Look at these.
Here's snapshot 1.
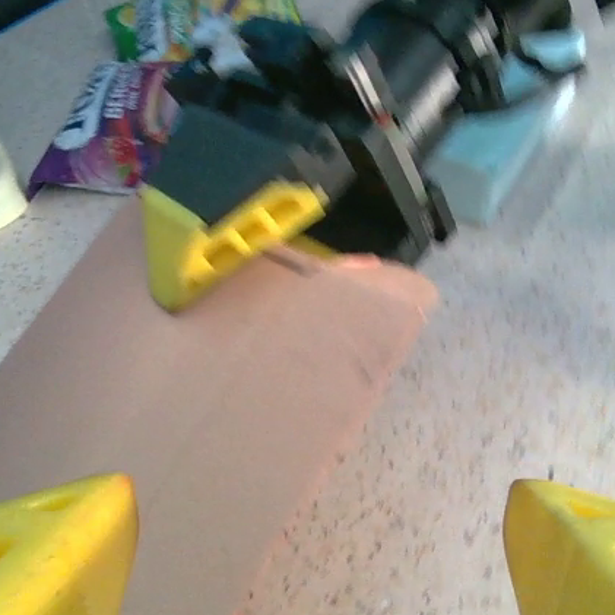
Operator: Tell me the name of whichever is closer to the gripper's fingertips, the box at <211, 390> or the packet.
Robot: the box
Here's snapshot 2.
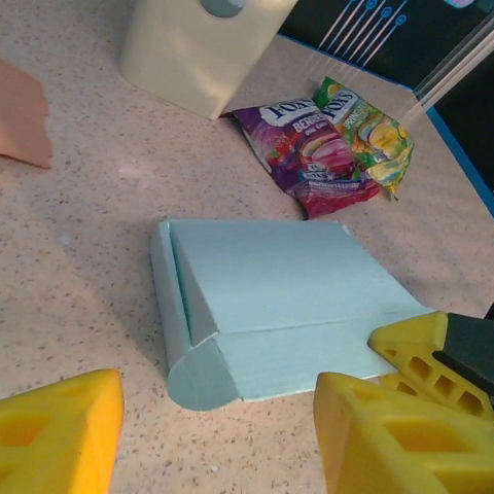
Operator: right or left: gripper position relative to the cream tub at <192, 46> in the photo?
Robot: right
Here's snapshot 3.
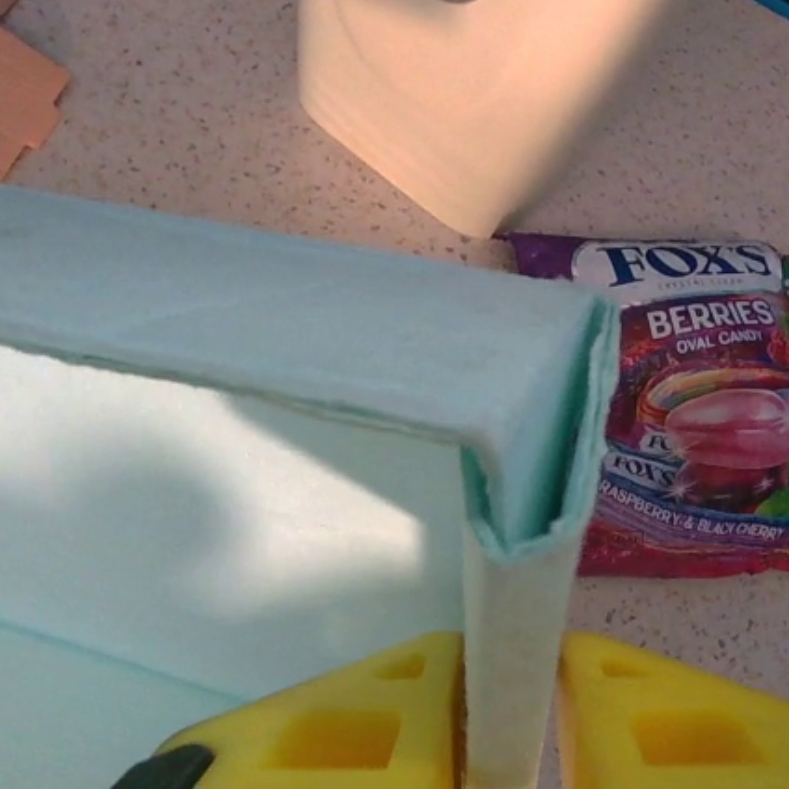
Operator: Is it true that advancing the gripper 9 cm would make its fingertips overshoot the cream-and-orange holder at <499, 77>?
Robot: no
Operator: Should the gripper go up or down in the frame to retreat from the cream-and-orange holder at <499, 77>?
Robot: down
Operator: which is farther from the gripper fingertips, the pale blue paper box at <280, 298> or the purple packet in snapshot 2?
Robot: the purple packet
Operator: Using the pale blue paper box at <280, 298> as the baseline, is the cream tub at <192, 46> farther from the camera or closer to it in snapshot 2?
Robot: farther
